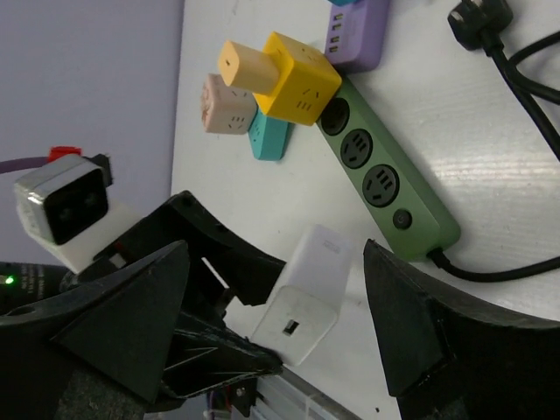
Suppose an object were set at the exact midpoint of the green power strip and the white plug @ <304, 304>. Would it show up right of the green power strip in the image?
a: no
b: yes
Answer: a
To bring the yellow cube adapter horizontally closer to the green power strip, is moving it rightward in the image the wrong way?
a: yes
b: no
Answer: b
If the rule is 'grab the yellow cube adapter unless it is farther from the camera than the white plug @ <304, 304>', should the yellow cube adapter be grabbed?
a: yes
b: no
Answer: b
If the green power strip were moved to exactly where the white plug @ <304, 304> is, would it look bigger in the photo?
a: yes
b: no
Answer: a
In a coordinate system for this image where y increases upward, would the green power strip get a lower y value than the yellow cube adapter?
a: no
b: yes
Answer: b
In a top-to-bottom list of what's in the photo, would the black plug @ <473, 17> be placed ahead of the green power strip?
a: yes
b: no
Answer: a
